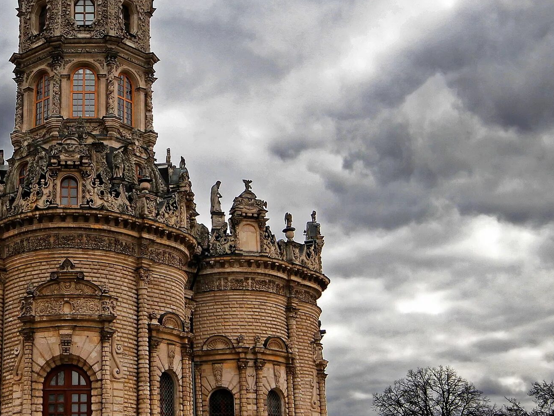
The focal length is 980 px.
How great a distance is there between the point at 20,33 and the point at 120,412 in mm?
23096

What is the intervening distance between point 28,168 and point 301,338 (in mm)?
15872

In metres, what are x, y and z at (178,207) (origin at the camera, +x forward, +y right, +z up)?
(45.97, -4.63, 0.02)

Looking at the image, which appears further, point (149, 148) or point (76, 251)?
point (149, 148)

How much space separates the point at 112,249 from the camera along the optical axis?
4125 cm

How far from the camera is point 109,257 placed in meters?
41.1

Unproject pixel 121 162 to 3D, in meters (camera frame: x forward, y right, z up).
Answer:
(45.28, -7.23, 2.08)

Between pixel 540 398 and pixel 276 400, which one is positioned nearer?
pixel 276 400

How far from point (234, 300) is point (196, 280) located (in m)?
2.15

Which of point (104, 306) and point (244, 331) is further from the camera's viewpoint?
point (244, 331)

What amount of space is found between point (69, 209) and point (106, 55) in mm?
12499

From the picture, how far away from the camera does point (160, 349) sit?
42474 mm

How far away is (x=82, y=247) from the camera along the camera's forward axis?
133ft

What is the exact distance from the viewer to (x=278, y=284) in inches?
1941

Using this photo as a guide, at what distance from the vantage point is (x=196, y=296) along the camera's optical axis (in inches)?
1890

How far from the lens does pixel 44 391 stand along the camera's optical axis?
39.2m

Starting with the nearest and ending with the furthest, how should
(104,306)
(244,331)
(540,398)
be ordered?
(104,306)
(244,331)
(540,398)

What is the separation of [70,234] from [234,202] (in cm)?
1094

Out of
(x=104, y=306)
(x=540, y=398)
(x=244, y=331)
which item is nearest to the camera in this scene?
(x=104, y=306)

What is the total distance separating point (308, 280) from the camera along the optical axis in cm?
5082

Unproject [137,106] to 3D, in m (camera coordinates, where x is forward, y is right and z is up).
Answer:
(51.70, -7.40, 5.37)

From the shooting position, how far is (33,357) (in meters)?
39.1

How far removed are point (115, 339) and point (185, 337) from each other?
4.64m
